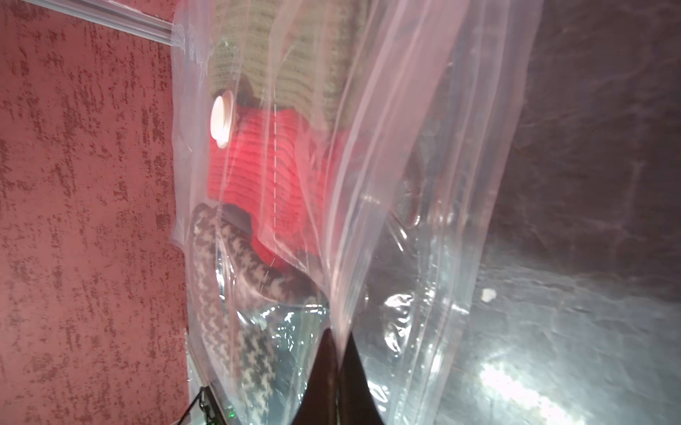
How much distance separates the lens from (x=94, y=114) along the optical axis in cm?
50.6

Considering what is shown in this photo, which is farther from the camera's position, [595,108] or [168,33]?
[168,33]

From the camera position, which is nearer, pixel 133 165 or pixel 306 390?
pixel 306 390

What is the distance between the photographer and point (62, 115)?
47.6 centimetres

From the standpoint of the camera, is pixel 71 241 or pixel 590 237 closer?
pixel 590 237

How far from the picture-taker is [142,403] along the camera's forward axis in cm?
65.2

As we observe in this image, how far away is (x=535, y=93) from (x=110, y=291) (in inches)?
31.95

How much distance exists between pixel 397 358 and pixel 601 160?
0.143 m

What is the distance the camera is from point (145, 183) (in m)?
0.580

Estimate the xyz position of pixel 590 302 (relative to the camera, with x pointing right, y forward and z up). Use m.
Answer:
(0.096, 0.090, -0.033)

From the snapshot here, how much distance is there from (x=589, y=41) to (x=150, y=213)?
0.754 metres

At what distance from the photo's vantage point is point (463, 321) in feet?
0.421

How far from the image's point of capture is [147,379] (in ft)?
2.136

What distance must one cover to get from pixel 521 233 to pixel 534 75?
6.1 cm

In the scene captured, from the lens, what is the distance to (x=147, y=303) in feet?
2.038

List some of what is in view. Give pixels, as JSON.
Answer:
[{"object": "vacuum bag", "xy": [402, 154]}]

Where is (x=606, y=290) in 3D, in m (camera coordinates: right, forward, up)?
(0.099, 0.087, -0.028)

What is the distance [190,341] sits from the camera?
651 millimetres
